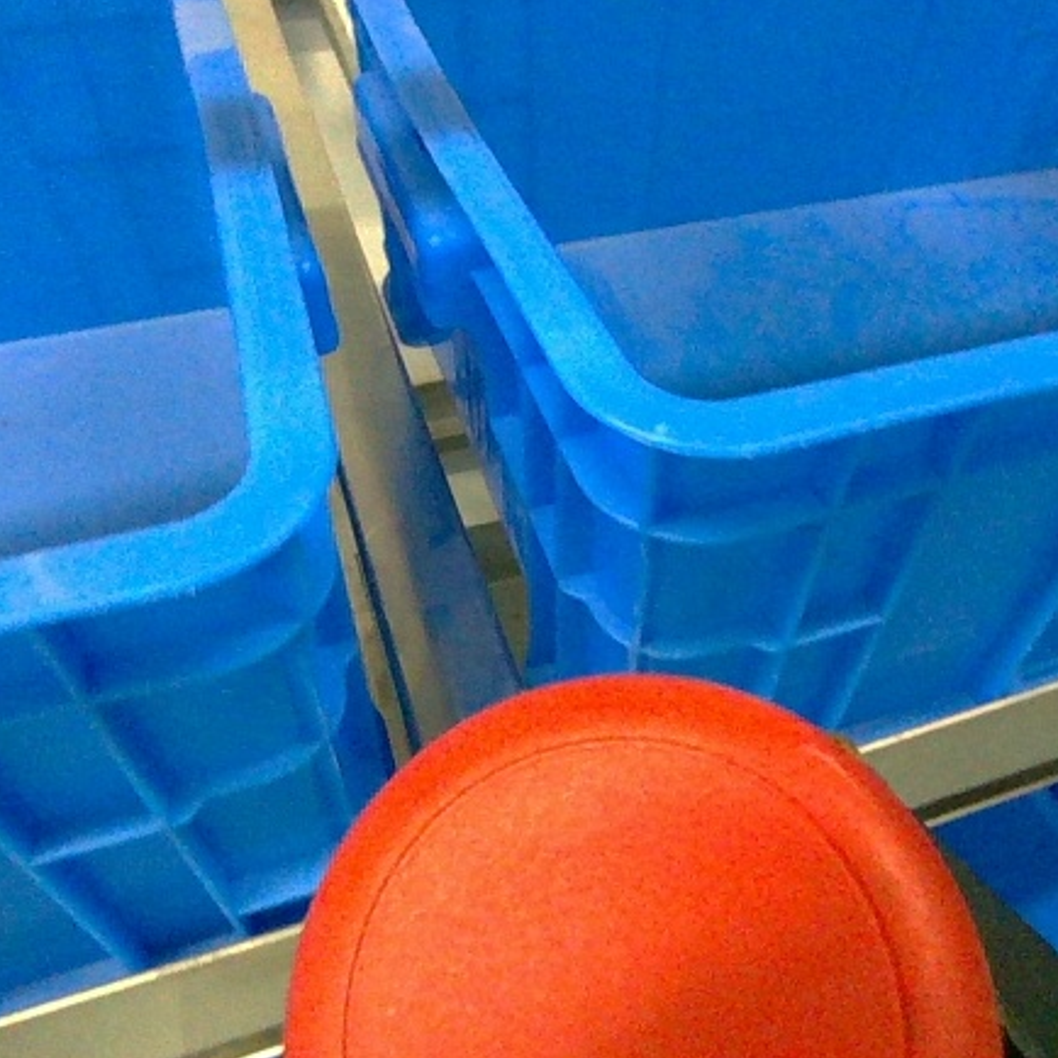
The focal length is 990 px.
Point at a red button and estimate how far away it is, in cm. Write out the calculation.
Position in the image: (642, 937)
Endpoints: (310, 916), (969, 916)
Span in the image = 969 − 310 = 659 px
Physical span ≈ 4.4 cm
Depth = focal length × physical span ÷ span in the image = 990 × 4.4 ÷ 659 = 6.6 cm
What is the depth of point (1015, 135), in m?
0.546
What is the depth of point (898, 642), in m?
0.267
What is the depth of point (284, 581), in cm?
17.5
